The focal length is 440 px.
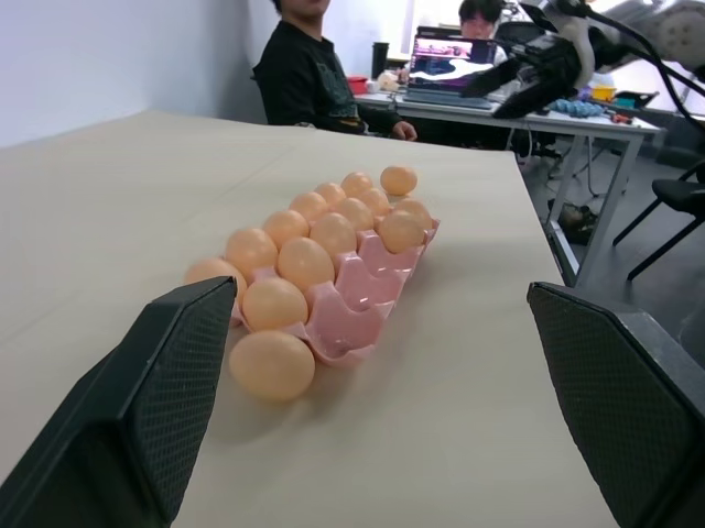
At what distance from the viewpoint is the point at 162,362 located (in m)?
0.065

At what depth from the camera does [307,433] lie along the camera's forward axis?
0.227 meters

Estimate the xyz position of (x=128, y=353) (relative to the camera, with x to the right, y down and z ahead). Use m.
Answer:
(-0.033, 0.013, 0.065)

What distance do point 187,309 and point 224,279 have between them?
22 mm

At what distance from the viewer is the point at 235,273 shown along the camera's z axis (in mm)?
278

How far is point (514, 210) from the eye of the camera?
551mm

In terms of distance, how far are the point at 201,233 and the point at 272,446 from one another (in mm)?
270

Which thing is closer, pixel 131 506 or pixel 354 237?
pixel 131 506

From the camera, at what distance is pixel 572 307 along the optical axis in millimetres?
85

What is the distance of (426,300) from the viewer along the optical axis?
1.182ft

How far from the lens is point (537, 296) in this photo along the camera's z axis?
0.336 ft

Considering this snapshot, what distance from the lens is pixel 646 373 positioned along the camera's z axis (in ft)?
0.211

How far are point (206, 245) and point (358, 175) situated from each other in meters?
0.162

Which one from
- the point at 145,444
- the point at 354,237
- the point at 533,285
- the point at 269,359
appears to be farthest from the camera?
the point at 354,237

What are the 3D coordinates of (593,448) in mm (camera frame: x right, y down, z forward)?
(43, 32, 76)

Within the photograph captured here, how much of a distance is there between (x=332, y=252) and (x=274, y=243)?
4.4 centimetres

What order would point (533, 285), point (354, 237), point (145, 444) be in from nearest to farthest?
point (145, 444), point (533, 285), point (354, 237)

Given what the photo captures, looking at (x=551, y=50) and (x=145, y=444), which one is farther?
(x=551, y=50)

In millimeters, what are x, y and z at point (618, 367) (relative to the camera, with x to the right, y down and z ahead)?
(44, 16, 70)

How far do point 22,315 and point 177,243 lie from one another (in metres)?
0.141

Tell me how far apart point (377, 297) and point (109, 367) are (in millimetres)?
231

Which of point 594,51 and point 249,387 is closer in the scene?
point 249,387

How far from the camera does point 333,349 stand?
248 mm
